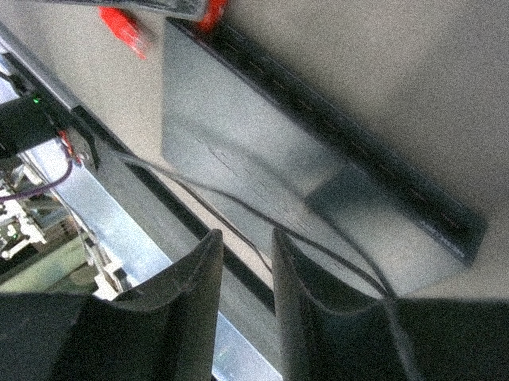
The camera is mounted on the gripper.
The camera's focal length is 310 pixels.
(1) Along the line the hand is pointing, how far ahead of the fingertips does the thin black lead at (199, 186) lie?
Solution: 5.5 centimetres
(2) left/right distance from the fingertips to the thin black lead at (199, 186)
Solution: Left 3.2 centimetres
